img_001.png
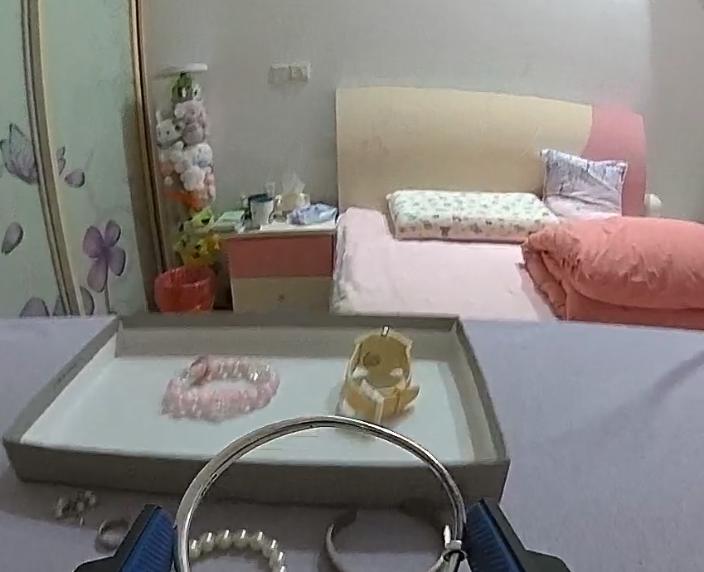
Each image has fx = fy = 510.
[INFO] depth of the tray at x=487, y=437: 31.4 cm
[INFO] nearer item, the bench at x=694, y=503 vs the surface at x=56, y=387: the bench at x=694, y=503
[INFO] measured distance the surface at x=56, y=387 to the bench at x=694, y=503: 48.1 cm
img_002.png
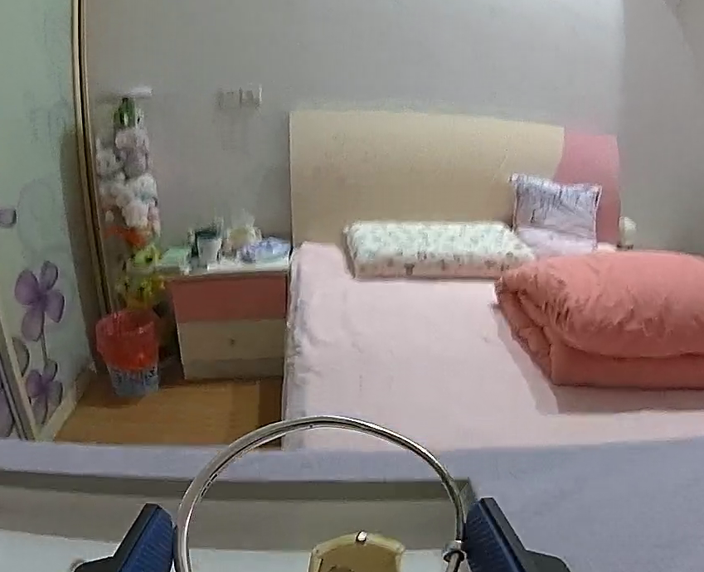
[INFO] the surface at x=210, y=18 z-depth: 190.5 cm
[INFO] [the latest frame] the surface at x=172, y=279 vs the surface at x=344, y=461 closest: the surface at x=344, y=461
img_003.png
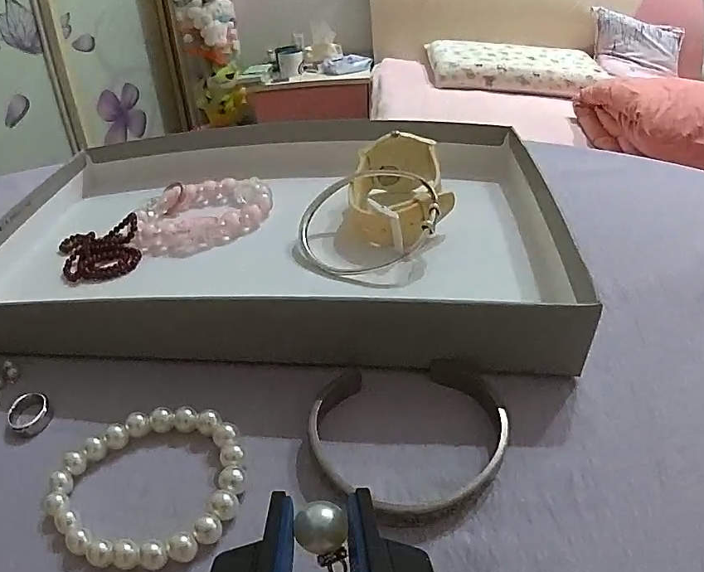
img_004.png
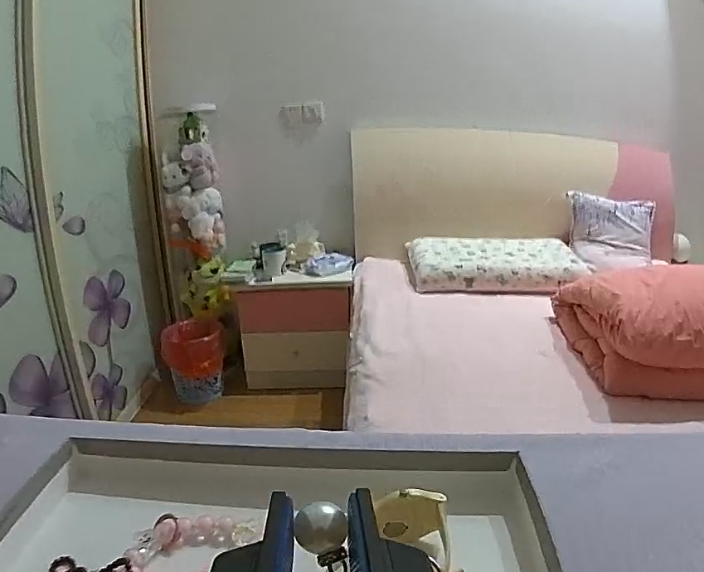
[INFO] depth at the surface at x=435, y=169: 209.6 cm
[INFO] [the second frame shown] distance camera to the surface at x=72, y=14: 174.9 cm
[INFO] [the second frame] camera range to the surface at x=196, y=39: 192.2 cm
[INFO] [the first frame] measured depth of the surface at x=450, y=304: 137.0 cm
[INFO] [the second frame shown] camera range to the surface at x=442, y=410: 99.1 cm
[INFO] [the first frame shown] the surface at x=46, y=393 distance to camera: 33.9 cm
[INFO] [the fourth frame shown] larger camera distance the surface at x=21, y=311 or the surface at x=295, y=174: the surface at x=295, y=174
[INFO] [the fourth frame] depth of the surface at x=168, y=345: 191.8 cm
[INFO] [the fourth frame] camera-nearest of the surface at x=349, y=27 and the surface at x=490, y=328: the surface at x=490, y=328
